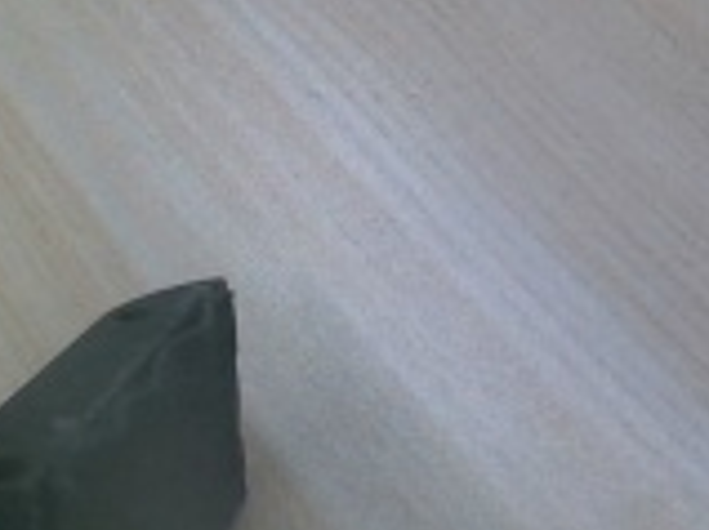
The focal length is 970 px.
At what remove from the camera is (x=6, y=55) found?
0.143 metres

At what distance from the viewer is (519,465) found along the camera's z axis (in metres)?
0.103

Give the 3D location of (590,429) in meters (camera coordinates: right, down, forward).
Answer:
(0.026, 0.018, 0.103)

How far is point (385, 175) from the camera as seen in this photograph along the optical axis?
4.89 inches

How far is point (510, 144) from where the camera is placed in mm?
124

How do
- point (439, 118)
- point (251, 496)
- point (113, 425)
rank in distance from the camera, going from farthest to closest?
point (439, 118) > point (251, 496) > point (113, 425)

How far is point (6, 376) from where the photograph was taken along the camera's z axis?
118 millimetres

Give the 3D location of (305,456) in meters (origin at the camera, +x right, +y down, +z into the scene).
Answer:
(-0.005, 0.021, 0.107)

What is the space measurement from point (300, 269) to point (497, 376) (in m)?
0.027

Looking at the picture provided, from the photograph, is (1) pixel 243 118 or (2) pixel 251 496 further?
(1) pixel 243 118

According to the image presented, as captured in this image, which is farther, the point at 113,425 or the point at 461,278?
the point at 461,278

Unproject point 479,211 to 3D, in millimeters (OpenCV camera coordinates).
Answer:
(16, -7, 119)

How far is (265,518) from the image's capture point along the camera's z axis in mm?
105

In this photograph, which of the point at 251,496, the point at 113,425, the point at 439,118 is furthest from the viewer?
the point at 439,118

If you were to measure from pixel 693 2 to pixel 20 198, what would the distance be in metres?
0.093

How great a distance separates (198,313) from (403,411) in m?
0.033

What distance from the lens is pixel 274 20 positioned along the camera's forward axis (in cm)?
14.0

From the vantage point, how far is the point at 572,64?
129mm

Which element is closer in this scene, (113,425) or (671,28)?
(113,425)

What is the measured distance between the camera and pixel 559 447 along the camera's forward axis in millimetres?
103

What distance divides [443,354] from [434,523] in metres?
0.019

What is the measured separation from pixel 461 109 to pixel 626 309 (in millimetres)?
36
